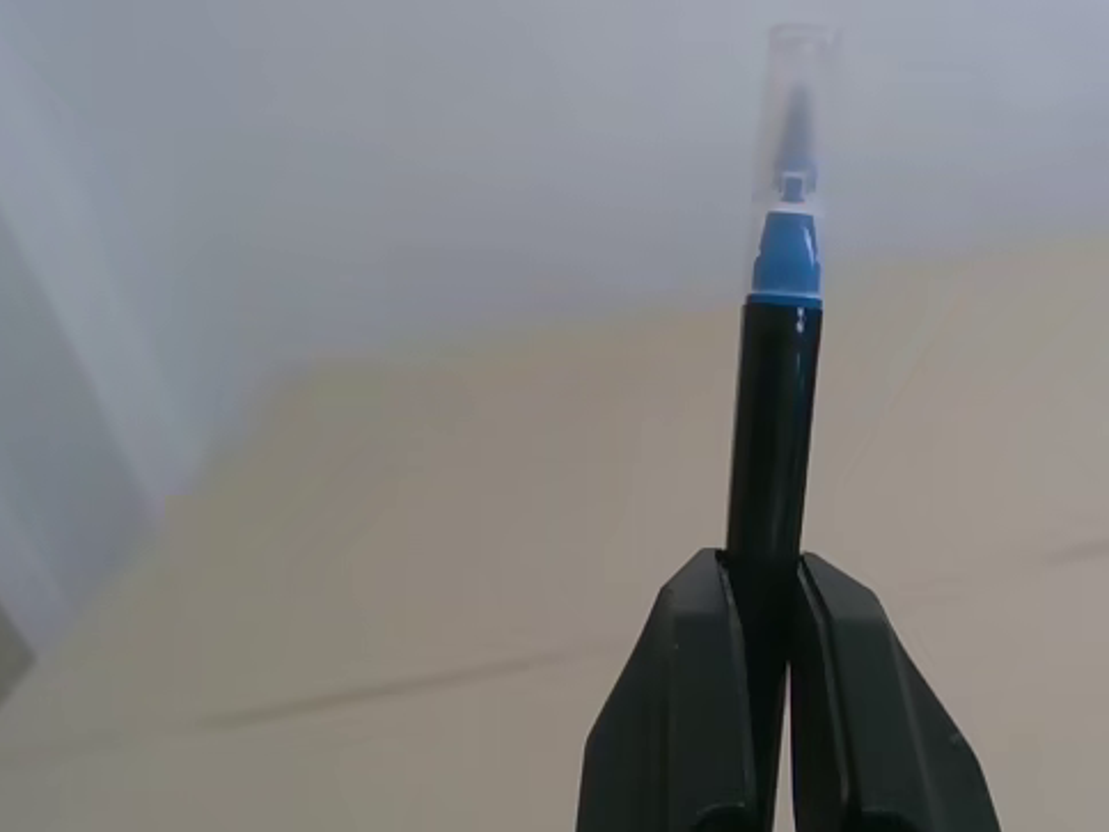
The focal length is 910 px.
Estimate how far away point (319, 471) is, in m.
0.731
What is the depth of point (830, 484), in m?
0.547
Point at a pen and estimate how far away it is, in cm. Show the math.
Location: (775, 395)
Edges: (737, 411), (810, 417)
Size in the image = sqrt((810 - 737)**2 + (417 - 411)**2) = 73 px
Physical size ~ 1.0 cm
Distance from the camera = focal length * physical size / size in the image = 910 * 1.0 / 73 = 12.5 cm
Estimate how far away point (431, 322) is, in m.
0.913
